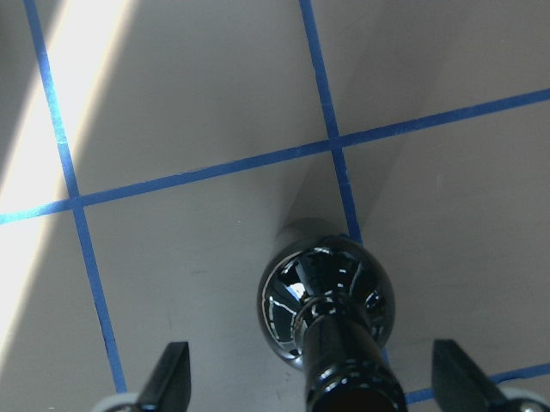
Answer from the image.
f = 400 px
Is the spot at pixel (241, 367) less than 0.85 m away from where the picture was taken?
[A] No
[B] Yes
[B]
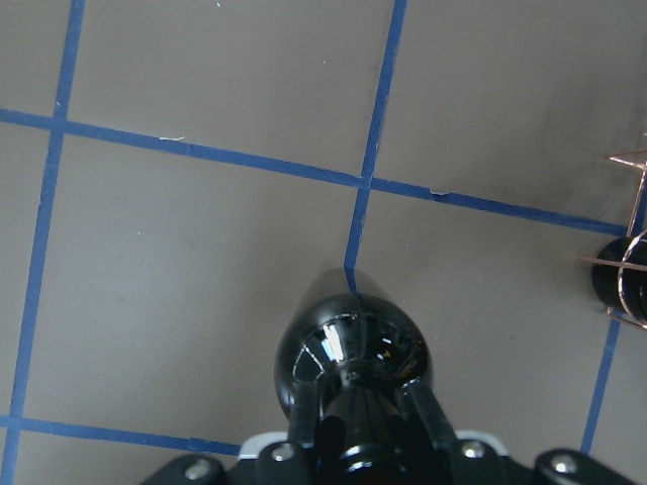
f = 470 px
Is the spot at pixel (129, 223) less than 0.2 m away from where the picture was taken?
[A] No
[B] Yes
[A]
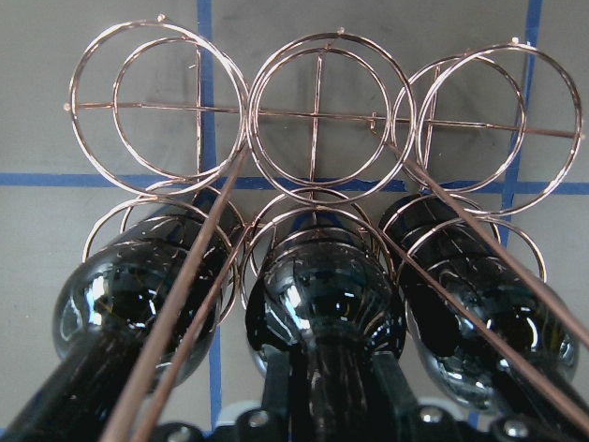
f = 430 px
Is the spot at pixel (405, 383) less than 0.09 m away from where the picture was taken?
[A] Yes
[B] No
[B]
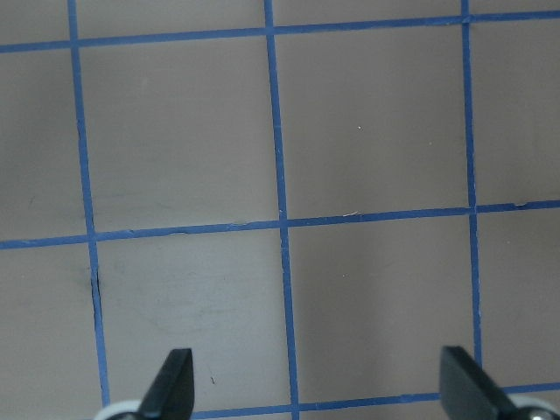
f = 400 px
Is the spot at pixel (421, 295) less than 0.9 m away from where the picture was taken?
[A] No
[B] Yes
[B]
